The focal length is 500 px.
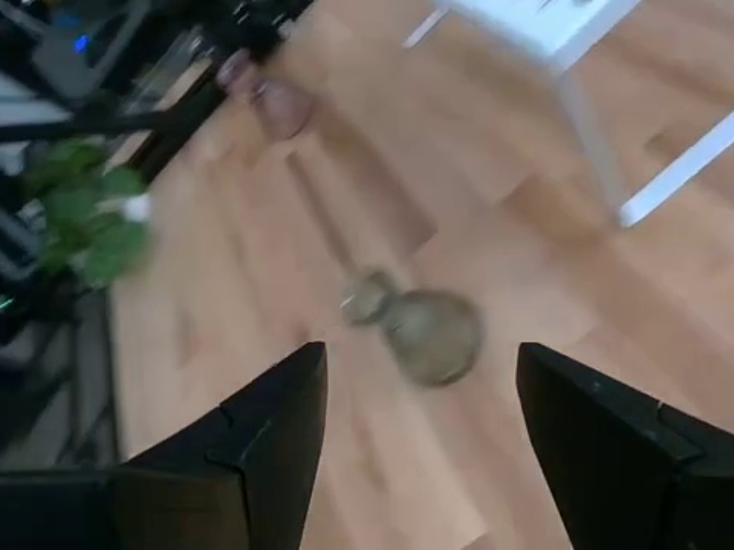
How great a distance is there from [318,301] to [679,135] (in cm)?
30.1

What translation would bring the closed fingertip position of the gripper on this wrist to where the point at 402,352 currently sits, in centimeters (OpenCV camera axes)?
(1.0, 3.3, 22.2)

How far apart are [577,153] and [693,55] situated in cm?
9.4

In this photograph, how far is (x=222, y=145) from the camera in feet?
2.20

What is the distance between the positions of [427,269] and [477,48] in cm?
21.7

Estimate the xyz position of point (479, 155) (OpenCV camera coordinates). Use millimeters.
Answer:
(91, -97, 396)

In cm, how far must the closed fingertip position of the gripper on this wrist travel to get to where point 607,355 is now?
21.6

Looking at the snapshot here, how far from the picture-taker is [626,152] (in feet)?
1.05

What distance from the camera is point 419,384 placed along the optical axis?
35.0 centimetres

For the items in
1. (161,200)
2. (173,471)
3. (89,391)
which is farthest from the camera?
(161,200)

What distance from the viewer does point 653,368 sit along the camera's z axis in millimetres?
265

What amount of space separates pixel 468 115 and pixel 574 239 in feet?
0.52

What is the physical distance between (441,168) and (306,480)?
360mm

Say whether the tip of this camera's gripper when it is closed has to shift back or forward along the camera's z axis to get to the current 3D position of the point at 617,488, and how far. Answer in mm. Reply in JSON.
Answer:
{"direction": "back", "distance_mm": 40}

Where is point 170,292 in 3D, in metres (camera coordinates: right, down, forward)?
(-0.237, 0.021, 0.606)

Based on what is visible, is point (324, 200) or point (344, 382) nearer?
point (344, 382)

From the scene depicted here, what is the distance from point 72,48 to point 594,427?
1.23 m

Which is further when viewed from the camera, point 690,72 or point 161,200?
point 161,200

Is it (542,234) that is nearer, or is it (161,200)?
(542,234)

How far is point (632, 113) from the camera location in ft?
1.08

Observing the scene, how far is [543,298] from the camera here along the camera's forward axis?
1.045ft

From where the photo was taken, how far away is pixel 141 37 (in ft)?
3.07

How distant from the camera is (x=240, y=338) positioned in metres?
0.49

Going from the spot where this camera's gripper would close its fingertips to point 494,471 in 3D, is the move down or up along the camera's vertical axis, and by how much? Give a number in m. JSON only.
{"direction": "down", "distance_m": 0.101}

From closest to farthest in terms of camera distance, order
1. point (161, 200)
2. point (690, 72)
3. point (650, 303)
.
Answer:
1. point (650, 303)
2. point (690, 72)
3. point (161, 200)

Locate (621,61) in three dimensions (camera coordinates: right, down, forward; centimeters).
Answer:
(18.4, -15.4, 34.9)

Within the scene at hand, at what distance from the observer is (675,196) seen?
29.1 centimetres
